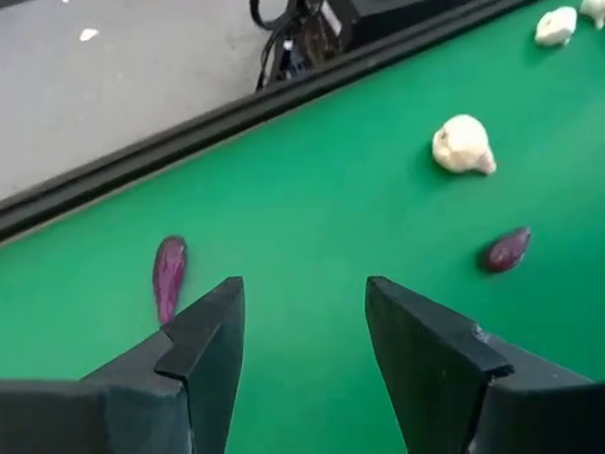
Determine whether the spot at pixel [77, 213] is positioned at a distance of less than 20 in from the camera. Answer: Yes.
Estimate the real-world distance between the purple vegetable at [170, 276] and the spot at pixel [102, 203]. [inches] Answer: 3.2
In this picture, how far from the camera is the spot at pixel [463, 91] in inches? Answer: 16.1
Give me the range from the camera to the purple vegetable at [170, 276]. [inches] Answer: 10.6
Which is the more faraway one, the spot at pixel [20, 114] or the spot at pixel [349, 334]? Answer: spot at pixel [20, 114]
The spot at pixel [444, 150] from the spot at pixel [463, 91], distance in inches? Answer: 3.7
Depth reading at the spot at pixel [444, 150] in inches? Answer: 13.9
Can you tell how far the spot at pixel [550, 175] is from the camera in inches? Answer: 15.8
